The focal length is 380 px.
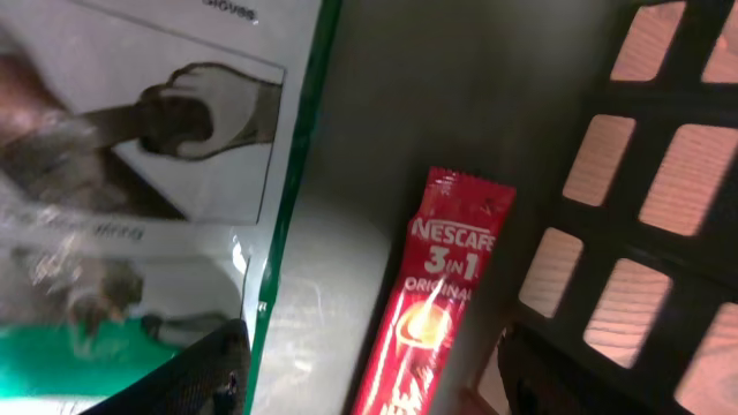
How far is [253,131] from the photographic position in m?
0.090

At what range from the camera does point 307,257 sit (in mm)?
110

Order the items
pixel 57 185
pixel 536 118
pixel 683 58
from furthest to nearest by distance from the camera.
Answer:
pixel 536 118
pixel 683 58
pixel 57 185

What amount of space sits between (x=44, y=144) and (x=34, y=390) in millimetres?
57

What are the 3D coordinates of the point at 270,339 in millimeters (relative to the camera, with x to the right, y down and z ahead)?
(-31, 40, 114)

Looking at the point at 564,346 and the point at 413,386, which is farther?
the point at 413,386

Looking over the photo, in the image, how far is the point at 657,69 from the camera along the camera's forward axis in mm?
101

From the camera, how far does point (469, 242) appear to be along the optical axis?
0.402ft

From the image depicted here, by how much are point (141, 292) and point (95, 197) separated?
2.4 cm

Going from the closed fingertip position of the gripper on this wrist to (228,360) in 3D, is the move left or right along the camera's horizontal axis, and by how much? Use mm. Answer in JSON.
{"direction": "left", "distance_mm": 31}

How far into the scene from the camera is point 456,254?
12.2 centimetres

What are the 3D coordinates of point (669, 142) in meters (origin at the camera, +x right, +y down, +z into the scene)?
(0.077, -0.017, 0.096)

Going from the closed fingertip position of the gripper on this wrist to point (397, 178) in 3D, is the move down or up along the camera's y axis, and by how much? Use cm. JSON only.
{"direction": "up", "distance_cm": 4.3}

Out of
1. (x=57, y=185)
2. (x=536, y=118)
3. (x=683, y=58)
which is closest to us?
(x=57, y=185)

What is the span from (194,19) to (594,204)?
0.114m

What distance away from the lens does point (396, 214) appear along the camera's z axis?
4.64 inches

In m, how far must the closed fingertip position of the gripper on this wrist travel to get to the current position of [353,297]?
0.027

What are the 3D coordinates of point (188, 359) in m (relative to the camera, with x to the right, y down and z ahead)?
(-0.035, 0.029, 0.071)

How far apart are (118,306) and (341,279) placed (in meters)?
0.059

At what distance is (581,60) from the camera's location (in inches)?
4.75

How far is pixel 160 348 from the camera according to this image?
0.092 meters

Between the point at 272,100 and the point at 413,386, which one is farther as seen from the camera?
the point at 413,386

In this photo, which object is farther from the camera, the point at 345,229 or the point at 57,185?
the point at 345,229

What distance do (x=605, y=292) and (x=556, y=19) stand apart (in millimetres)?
85

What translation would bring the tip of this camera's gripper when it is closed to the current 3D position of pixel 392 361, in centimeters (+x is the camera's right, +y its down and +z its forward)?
(0.8, 1.9, 3.2)

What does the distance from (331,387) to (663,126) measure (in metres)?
0.128

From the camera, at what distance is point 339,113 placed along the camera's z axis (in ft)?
0.333
